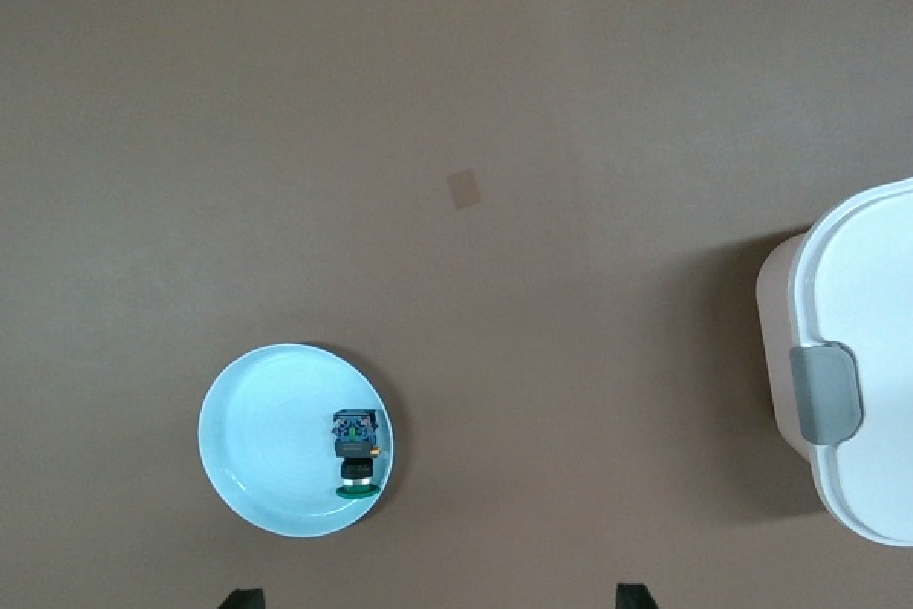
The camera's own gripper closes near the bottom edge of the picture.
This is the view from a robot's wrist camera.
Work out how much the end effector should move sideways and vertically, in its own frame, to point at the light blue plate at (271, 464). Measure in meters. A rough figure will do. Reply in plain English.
To center the light blue plate at (271, 464) on the tool axis, the gripper moves 0.19 meters to the left and 0.06 meters down.
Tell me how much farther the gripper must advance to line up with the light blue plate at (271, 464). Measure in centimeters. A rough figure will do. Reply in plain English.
The approach-axis offset between the TCP and the light blue plate at (271, 464) is 40 centimeters.
